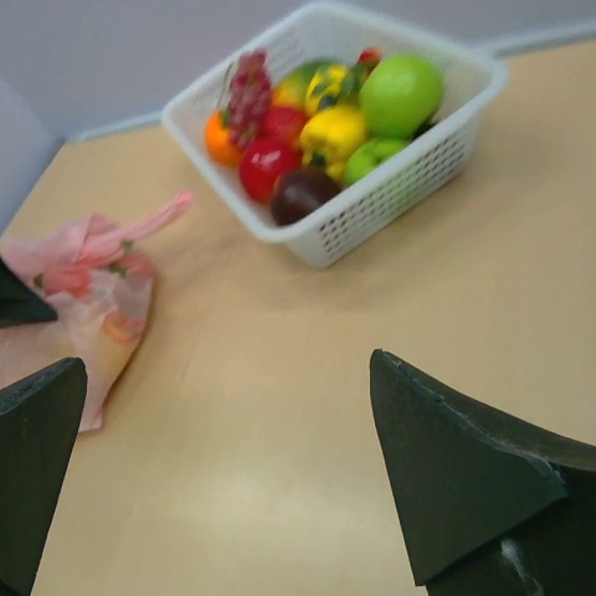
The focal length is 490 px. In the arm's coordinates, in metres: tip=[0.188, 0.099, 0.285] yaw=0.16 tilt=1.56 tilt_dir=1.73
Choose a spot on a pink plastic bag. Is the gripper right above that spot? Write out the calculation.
Pink plastic bag: at (90, 272)
Going straight down, the gripper lands at: (405, 551)
Error right in the image ≈ -0.251 m
Error up in the image ≈ 0.278 m
Image right, in the arm's axes = (cos(yaw), sin(yaw)) = (cos(0.16), sin(0.16)) = (0.987, 0.159)
Image up, in the arm's axes = (-sin(yaw), cos(yaw)) = (-0.159, 0.987)
Move = error right × image right + error up × image up = -0.251 × (0.987, 0.159) + 0.278 × (-0.159, 0.987) = (-0.292, 0.234) m
New position = tip + move = (0.188, 0.099) + (-0.292, 0.234) = (-0.104, 0.333) m
Length of the move = √((-0.292)² + 0.234²) = 0.374 m
Lined up (within 0.02 m)? 0.374 ≥ 0.02, so no
